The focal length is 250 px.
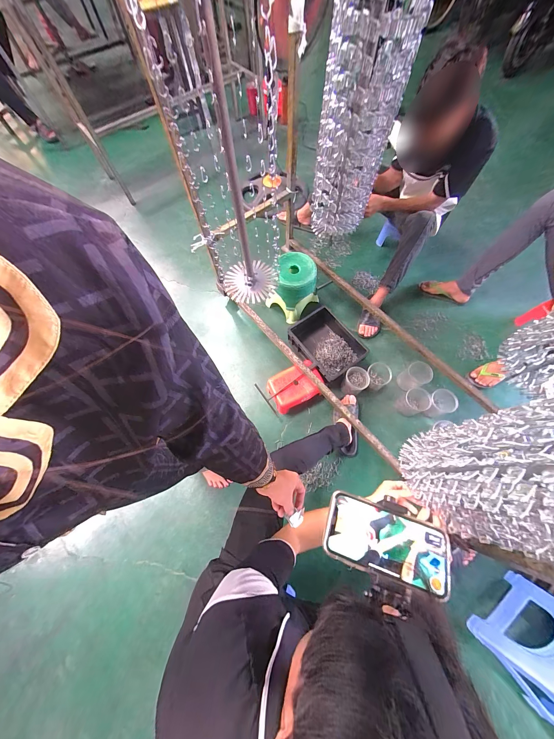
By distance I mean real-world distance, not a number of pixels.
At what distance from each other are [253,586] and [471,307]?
68.63 inches

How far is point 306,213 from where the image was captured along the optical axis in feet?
5.361

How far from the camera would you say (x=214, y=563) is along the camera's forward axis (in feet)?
2.454

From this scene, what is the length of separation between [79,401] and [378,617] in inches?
13.48

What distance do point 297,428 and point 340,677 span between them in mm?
982

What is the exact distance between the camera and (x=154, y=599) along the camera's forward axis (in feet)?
3.196

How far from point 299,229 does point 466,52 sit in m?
1.022

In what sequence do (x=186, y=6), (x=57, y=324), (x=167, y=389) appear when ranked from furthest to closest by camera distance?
(x=186, y=6) > (x=167, y=389) > (x=57, y=324)

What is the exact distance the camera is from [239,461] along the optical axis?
1.206 ft

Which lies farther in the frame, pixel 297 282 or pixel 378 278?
pixel 378 278

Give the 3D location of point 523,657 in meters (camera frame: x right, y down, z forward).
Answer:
(0.730, 0.852, 0.739)

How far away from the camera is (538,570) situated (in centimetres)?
61.4

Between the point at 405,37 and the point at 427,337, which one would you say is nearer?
the point at 405,37

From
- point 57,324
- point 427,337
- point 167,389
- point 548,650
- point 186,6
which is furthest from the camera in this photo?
point 427,337

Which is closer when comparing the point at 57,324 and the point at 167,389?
the point at 57,324

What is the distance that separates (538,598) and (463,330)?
3.818ft

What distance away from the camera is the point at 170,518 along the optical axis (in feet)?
3.550

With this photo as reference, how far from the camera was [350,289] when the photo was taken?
51.93 inches

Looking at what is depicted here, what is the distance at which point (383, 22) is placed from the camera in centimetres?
67.5

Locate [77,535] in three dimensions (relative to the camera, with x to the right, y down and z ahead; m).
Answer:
(-0.866, 0.721, 1.083)

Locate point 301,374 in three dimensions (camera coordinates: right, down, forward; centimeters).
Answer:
(11.3, 2.3, 116.5)

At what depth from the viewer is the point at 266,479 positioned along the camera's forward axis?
43.2cm

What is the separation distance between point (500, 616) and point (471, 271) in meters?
1.503
